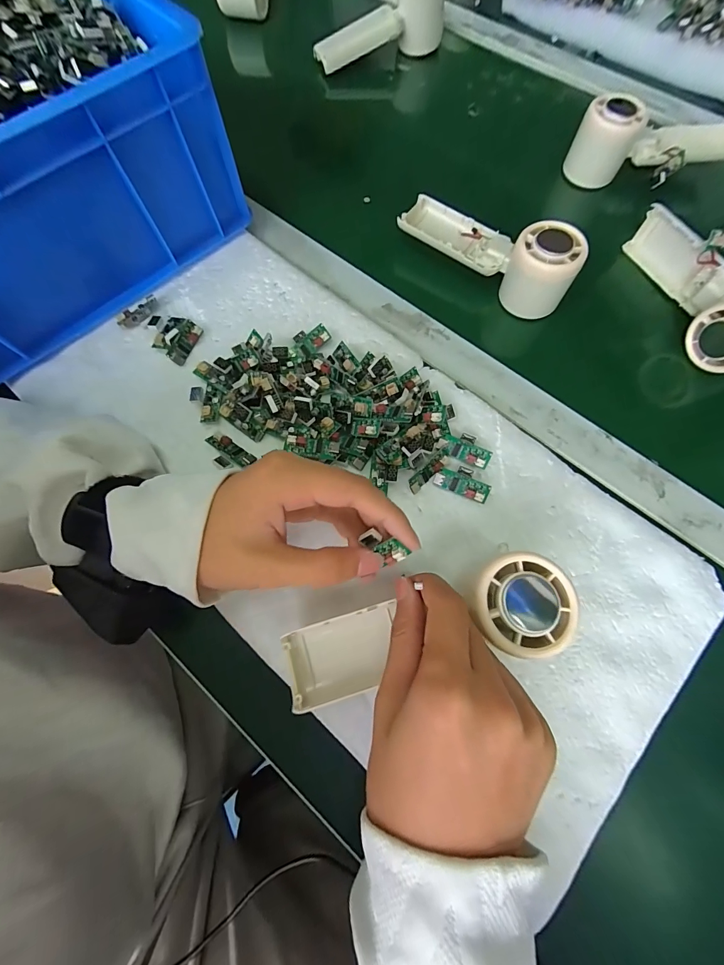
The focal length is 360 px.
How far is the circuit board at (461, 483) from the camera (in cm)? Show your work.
Endpoints: (435, 474), (489, 495)
True size ≈ 4.2 cm
Apparent size = √((489 - 435)² + (495 - 474)²) = 58 px
Distance from the camera = focal length × true size / apparent size = 360 × 4.2 / 58 = 26.1 cm
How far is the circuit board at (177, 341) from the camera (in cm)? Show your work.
Endpoints: (193, 322), (170, 360)
True size ≈ 3.8 cm
Apparent size = √((193 - 170)² + (360 - 322)²) = 44 px
Distance from the camera = focal length × true size / apparent size = 360 × 3.8 / 44 = 31.1 cm
